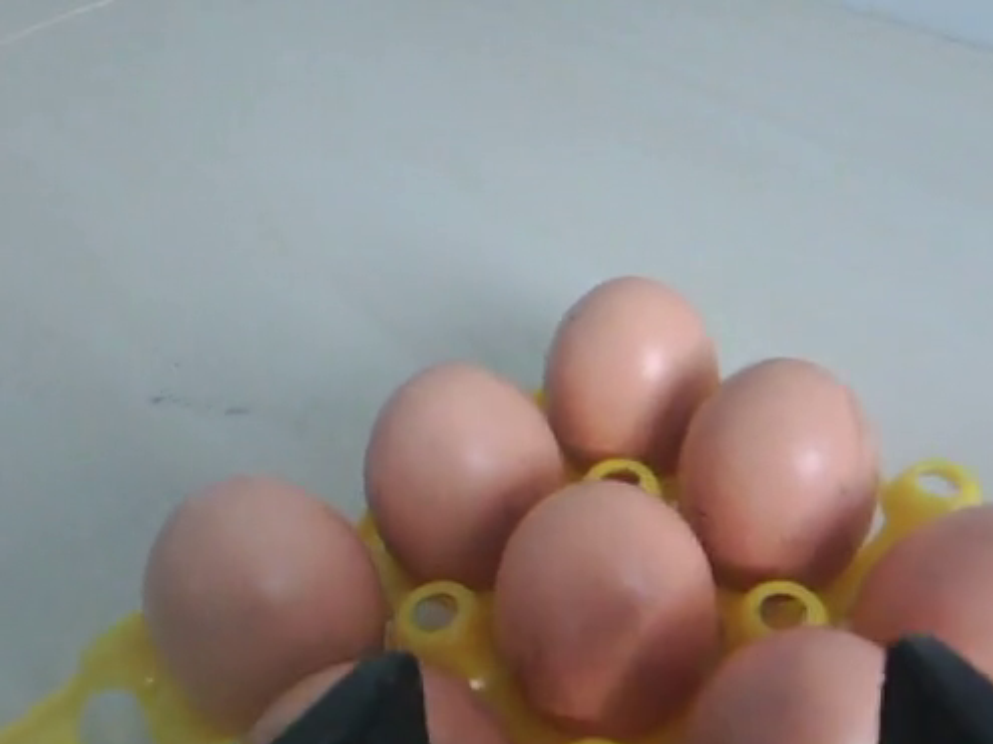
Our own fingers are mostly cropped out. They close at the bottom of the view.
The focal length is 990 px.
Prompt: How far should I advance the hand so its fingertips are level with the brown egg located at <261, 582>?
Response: approx. 0.061 metres

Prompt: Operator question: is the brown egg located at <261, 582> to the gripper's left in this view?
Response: yes

